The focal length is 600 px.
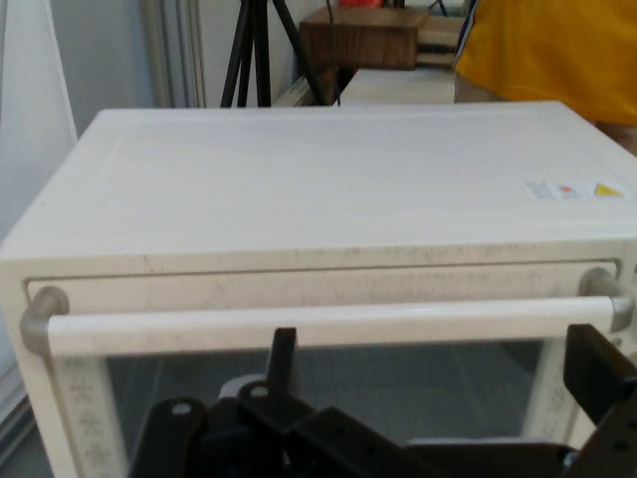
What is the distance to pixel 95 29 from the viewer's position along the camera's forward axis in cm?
92.9

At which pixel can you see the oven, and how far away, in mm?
(328, 188), 478 mm

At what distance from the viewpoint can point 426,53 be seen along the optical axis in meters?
2.341

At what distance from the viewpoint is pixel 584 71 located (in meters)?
0.855

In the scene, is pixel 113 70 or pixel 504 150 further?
pixel 113 70

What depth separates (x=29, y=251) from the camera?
38.5 cm

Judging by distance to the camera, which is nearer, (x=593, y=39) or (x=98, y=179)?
(x=98, y=179)

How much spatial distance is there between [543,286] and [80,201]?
0.339 metres

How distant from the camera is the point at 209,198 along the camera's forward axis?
46.1 centimetres

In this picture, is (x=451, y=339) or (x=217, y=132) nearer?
(x=451, y=339)

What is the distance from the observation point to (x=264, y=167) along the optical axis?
20.29 inches

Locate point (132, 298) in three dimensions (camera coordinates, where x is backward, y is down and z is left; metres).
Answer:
(-0.398, 0.040, 0.123)

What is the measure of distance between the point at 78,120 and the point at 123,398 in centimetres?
60.8

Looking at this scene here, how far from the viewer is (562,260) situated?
407 millimetres

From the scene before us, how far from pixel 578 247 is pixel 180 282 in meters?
0.265

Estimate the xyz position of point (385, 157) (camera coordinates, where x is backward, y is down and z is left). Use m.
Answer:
(-0.536, -0.072, -0.059)

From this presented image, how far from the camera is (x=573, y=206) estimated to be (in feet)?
1.455

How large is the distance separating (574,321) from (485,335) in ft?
0.176
